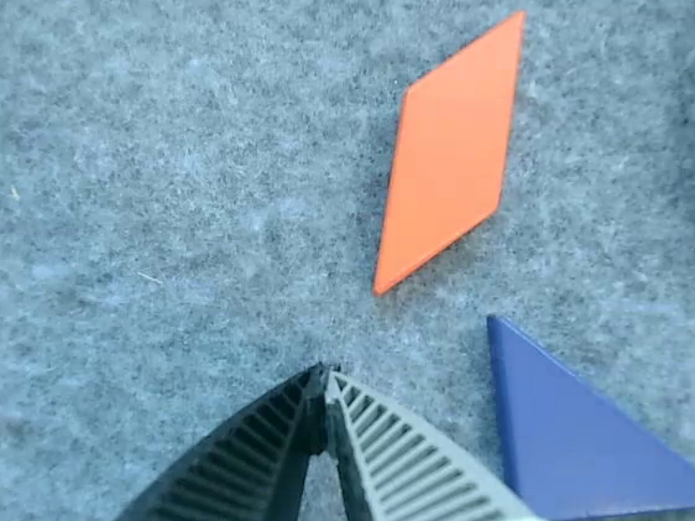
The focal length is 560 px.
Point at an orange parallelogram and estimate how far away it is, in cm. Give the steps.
Location: (453, 147)
Opposite edges: (396, 145), (504, 161)
Size in the image = √((504 - 396)² + (161 - 145)²) = 109 px
Actual size ≈ 2.5 cm
Distance = focal length × actual size / size in the image = 560 × 2.5 / 109 = 12.8 cm
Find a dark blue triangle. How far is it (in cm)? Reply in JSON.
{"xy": [574, 441], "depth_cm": 12.0}
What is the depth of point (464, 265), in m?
0.133
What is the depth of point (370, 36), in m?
0.138
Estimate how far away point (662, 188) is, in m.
0.134
